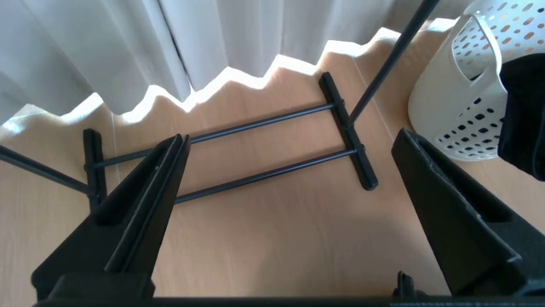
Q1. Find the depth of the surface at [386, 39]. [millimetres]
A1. 1033 millimetres

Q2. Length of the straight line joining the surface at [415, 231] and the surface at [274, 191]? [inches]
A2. 16.0 inches

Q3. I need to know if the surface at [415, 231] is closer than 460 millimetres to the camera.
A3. No

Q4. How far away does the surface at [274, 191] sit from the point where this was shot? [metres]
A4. 0.801 metres

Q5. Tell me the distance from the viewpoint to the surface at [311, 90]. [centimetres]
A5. 93.6 centimetres

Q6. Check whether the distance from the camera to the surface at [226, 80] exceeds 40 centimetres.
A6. Yes

